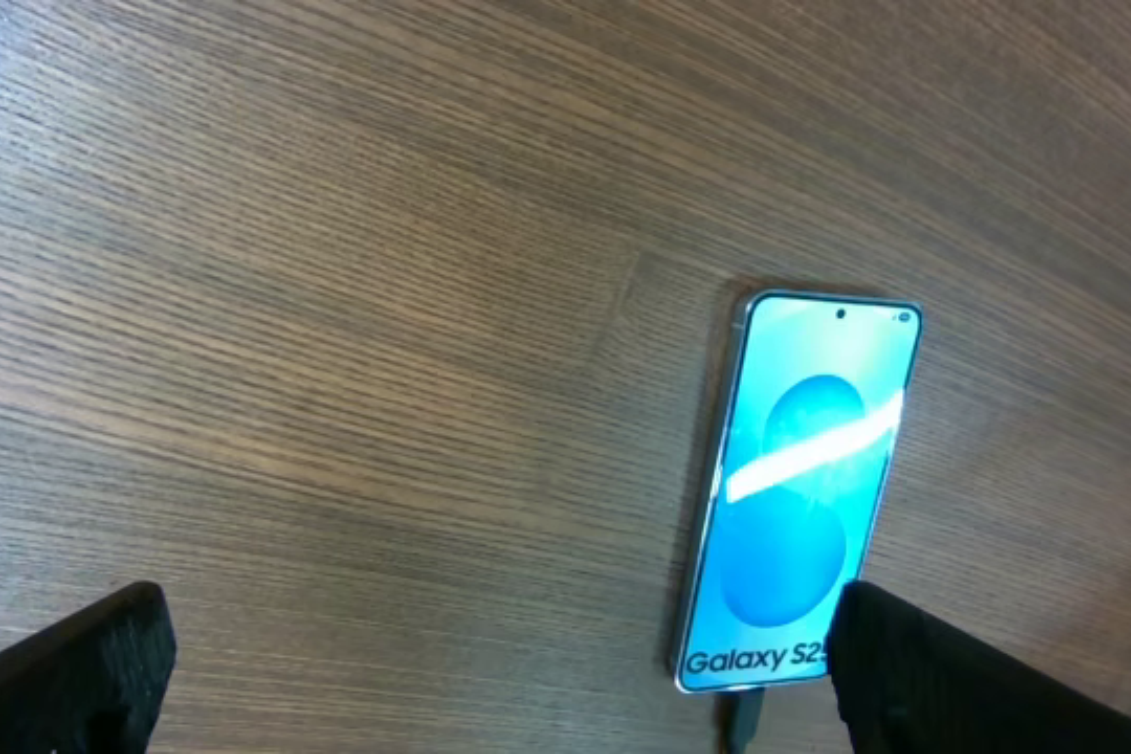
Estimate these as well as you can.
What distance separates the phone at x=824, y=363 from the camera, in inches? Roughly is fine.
I'd estimate 9 in.
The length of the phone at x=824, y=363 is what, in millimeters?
About 144 mm, I think.
